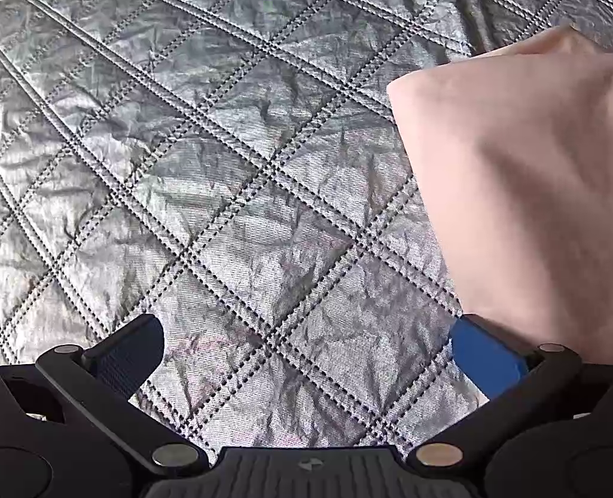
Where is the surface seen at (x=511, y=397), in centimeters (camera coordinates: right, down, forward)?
(3.9, 2.9, 7.7)

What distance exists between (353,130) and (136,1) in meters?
0.18

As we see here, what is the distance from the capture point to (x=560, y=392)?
7.8cm

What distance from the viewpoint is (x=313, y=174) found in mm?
186

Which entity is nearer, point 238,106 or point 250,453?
point 250,453

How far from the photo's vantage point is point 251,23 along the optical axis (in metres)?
0.22

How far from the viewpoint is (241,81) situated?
20.8 cm

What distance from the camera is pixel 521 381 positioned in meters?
0.08

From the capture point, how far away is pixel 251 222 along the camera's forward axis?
0.18 m

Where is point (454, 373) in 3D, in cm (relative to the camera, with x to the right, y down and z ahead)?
(5.3, 4.6, 15.2)

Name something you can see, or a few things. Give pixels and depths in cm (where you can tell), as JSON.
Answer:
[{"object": "grey quilted bedspread", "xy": [191, 88], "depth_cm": 21.4}, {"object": "pale pink garment", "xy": [580, 190]}]

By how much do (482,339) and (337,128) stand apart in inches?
4.47

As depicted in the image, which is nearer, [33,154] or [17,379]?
[17,379]

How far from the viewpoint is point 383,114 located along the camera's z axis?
0.621 feet

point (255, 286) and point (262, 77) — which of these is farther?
point (262, 77)

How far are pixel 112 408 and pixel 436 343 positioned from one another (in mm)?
117

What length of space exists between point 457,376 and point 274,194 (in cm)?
10.3

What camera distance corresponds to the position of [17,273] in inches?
7.86
